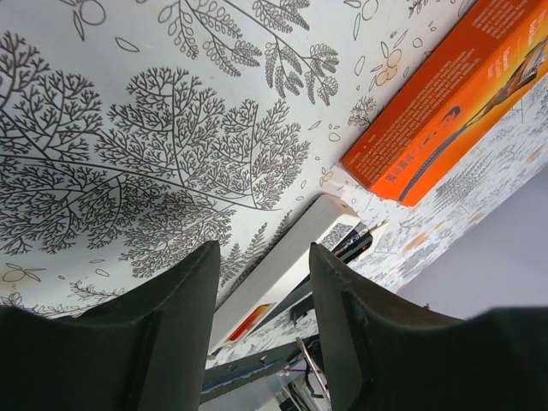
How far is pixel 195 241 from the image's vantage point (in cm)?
17.1

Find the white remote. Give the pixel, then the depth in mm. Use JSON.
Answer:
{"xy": [287, 257], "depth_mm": 218}

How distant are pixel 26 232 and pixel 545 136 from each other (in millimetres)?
645

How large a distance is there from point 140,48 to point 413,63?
0.135 m

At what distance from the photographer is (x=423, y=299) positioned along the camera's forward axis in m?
0.854

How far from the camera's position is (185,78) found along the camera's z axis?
10.4 centimetres

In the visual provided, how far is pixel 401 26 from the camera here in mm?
142

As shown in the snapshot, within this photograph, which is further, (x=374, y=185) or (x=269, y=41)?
(x=374, y=185)

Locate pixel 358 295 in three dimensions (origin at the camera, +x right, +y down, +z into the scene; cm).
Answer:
(2.3, 2.2, 8.5)

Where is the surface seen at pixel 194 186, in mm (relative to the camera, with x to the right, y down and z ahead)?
(-30, -9, 141)

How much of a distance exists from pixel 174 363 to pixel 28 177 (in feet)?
0.226

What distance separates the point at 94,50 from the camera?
0.275 feet

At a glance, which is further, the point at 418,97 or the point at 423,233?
the point at 423,233

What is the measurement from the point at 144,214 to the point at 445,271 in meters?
0.873

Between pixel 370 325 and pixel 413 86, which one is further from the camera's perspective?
pixel 413 86

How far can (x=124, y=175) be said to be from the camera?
0.383ft

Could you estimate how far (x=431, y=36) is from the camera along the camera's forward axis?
0.522 feet

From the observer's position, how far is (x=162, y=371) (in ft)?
0.232
